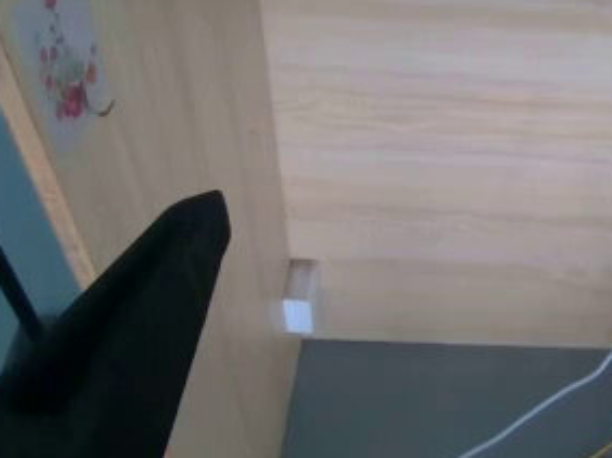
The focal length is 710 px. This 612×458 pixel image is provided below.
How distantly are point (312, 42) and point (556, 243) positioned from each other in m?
0.476

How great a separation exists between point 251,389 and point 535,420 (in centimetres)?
50.3

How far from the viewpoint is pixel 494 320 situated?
1208 millimetres

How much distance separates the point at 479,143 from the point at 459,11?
19.3cm

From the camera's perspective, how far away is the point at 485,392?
1.199 m

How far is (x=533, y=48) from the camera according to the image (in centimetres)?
84.6

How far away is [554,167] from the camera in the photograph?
0.965 m

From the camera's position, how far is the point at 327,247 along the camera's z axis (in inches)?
44.09

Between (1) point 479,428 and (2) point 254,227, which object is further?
(1) point 479,428

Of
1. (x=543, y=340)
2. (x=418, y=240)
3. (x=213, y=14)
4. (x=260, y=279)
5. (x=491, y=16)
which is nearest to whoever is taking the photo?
(x=213, y=14)

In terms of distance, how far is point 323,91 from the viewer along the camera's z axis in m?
0.925

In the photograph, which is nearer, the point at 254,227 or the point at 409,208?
the point at 254,227

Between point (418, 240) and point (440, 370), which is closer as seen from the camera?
point (418, 240)

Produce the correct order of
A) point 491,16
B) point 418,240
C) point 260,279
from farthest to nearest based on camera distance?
point 418,240, point 260,279, point 491,16

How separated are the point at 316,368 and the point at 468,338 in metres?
0.264

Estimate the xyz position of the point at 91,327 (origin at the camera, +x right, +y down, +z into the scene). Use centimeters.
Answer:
(-2.7, 1.3, 10.5)

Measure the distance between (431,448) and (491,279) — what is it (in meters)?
0.285

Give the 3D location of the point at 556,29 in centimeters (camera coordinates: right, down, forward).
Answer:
(29.0, -23.1, 82.4)

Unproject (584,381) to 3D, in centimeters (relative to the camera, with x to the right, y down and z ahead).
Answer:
(47.4, 26.6, 118.8)

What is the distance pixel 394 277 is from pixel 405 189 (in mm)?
190

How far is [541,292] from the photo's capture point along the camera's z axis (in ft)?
3.759

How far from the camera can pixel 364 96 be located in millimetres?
920

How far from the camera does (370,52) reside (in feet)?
2.876
